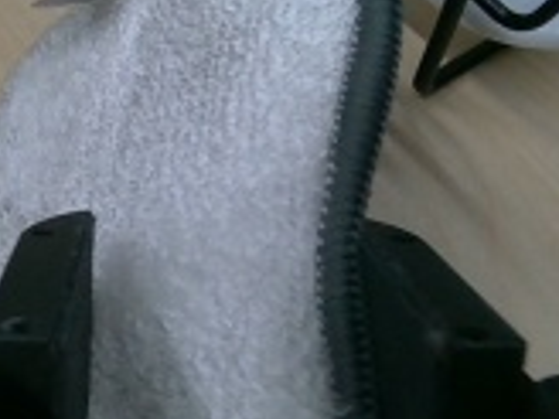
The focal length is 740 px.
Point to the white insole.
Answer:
[223, 151]

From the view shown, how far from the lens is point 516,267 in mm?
163

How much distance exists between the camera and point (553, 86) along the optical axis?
18.7 centimetres

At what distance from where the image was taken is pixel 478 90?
7.27 inches

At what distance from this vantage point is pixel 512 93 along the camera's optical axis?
0.606 feet

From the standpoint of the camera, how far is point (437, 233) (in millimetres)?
165

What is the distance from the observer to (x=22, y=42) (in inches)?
7.14

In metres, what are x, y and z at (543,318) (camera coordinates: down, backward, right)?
(0.022, -0.157, 0.051)

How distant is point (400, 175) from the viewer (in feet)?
0.561

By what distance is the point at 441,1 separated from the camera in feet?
0.538

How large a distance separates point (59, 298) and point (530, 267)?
11.4 cm

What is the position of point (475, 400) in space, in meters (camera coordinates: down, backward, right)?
(0.018, -0.072, 0.018)
